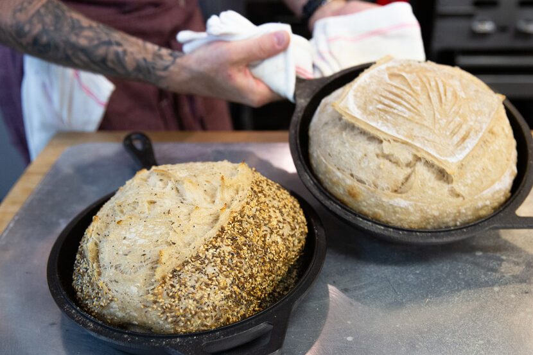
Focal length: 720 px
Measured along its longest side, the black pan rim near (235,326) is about 24.4 centimeters.
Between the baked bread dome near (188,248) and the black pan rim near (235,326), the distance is 8.6 centimeters.
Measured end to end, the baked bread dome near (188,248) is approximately 22.5 centimeters.
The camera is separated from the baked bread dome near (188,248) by 66.5 centimeters.
